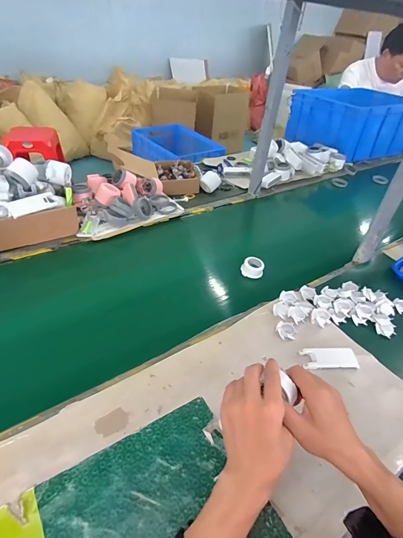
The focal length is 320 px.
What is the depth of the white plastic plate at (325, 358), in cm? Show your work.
Edge pixels: (299, 355), (354, 353)
True size ≈ 10.2 cm
Size in pixels = √((354 - 299)² + (355 - 353)²) = 55 px
Depth = focal length · true size / size in pixels = 320 · 10.2 / 55 = 59.3 cm
